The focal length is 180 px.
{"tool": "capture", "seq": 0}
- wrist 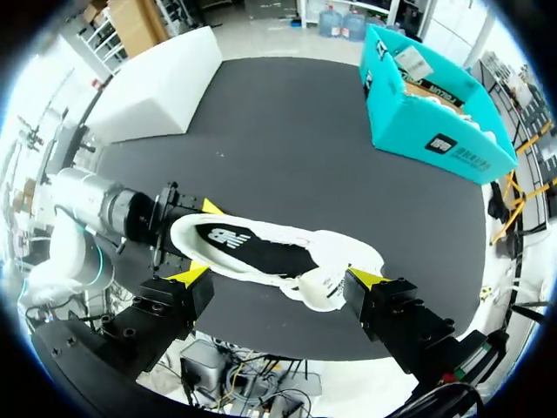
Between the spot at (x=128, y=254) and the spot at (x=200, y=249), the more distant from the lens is the spot at (x=128, y=254).
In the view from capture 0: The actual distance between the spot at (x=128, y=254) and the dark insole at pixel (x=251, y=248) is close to 32.4 cm.
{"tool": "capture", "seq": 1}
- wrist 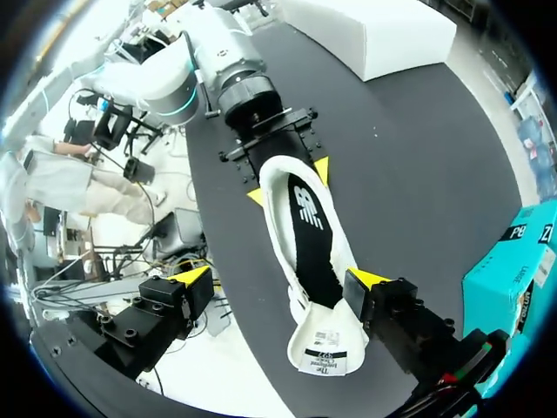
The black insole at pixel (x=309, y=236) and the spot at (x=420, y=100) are 34.0 cm apart.
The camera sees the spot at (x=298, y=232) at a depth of 23.8 cm.
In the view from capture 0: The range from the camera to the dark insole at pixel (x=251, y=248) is 26.1 cm.
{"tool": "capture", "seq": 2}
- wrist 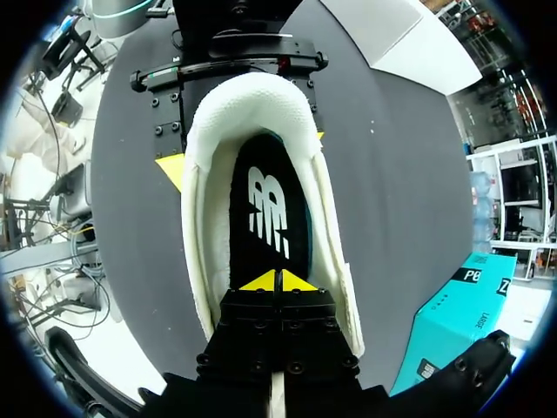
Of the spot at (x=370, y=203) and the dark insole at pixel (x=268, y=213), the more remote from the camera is the spot at (x=370, y=203).
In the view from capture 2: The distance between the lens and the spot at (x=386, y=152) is 19.8 cm.
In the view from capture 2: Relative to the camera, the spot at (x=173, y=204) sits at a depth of 15.0 cm.
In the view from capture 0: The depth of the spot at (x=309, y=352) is 24.2 cm.
